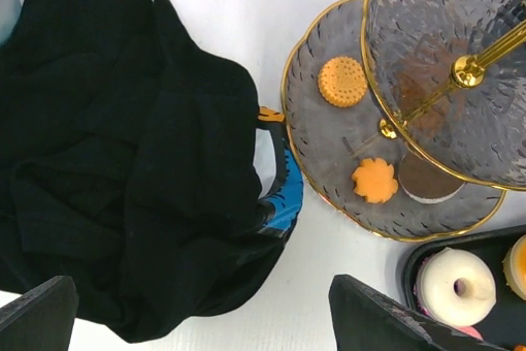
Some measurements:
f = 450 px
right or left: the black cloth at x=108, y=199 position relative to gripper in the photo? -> left
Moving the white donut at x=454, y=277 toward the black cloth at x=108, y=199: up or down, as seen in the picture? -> up
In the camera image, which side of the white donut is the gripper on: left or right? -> left
